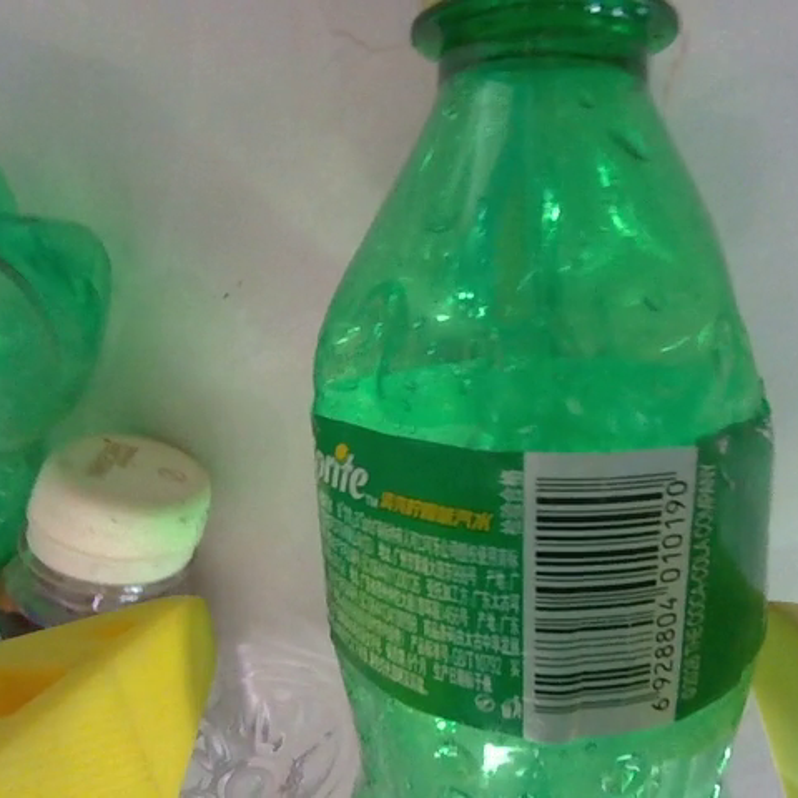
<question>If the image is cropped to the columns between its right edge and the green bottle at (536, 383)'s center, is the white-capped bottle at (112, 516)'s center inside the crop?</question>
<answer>no</answer>
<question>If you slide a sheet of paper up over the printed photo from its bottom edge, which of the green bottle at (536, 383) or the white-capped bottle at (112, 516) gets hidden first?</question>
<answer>the white-capped bottle</answer>
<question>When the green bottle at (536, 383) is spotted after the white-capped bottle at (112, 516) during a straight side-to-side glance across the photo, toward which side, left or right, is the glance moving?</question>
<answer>right</answer>
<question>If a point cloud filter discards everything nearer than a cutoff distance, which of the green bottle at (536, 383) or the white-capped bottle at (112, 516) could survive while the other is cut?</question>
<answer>the white-capped bottle</answer>
